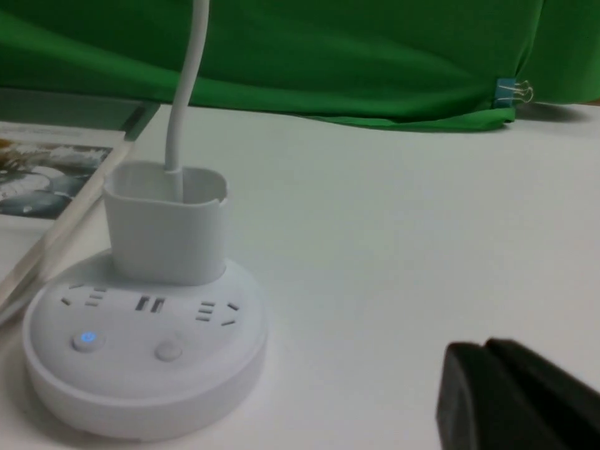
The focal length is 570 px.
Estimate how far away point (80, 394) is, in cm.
27.0
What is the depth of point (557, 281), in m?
0.410
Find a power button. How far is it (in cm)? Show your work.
Pixel: (87, 339)
Edges: (72, 341), (104, 341)
Apparent span = 104 - 72 = 32 px
True span ~ 1.6 cm
Depth = focal length * true span / apparent span = 570 * 1.6 / 32 = 28.5 cm
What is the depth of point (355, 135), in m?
0.605
